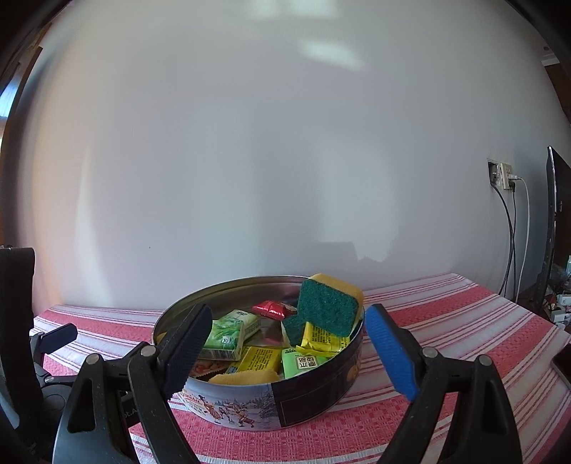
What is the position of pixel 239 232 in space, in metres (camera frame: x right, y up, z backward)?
(-0.085, 0.025, -0.392)

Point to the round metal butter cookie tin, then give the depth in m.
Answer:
(250, 403), 0.131 m

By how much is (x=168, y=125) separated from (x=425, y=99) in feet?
1.83

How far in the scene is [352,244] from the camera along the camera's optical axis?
1.335ft

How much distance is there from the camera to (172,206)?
37.5 cm

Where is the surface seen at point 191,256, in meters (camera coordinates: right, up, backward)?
(-0.183, -0.020, -0.395)

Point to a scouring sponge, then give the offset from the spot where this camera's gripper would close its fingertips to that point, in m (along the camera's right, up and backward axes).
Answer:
[326,310], offset (0.039, -0.028, -0.083)

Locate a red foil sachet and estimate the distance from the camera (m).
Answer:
(273,309), 0.307 m

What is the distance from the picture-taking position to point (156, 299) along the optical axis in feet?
1.34

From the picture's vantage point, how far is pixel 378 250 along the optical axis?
41.3 cm

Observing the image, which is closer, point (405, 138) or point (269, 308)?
point (269, 308)

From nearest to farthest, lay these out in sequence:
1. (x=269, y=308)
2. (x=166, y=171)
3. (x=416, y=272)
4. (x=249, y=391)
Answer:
(x=249, y=391), (x=269, y=308), (x=166, y=171), (x=416, y=272)

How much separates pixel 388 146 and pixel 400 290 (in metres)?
0.29

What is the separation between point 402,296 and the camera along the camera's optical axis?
0.38m

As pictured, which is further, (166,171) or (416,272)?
(416,272)

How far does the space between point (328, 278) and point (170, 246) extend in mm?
318

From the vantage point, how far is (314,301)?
0.22 metres

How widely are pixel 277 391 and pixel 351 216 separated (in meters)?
0.33

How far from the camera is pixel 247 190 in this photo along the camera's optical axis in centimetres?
37.7

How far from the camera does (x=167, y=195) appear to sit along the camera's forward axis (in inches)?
14.56
